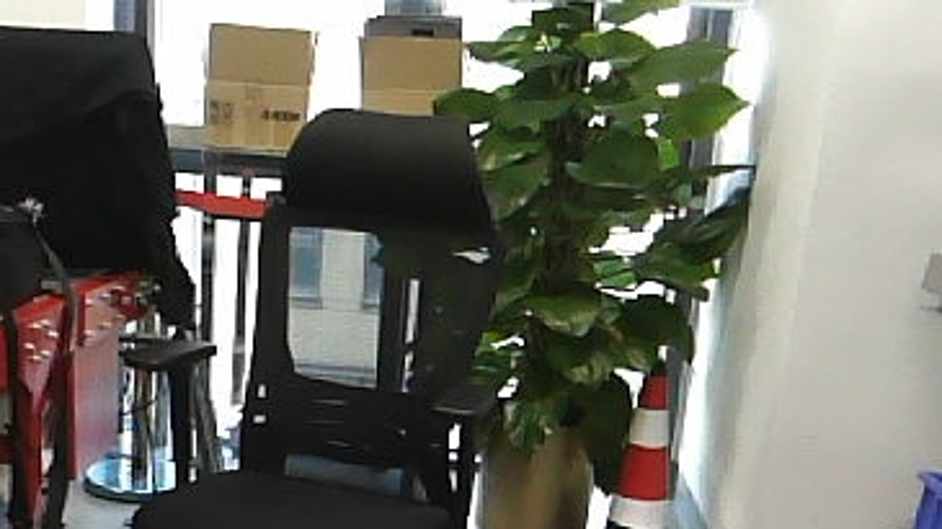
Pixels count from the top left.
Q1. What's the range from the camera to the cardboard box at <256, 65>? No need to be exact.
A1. 10 ft

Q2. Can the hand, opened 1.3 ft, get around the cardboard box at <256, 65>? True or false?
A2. true

